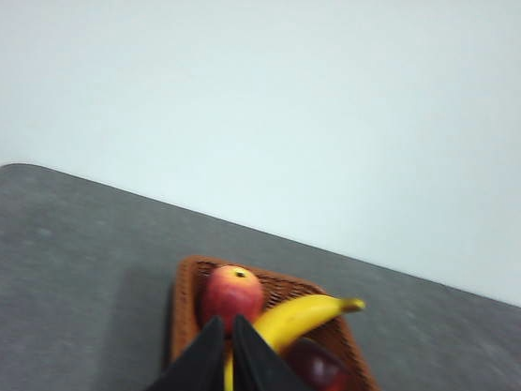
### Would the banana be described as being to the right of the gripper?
yes

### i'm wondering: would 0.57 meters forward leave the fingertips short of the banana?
no

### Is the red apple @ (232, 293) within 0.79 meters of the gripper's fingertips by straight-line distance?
yes

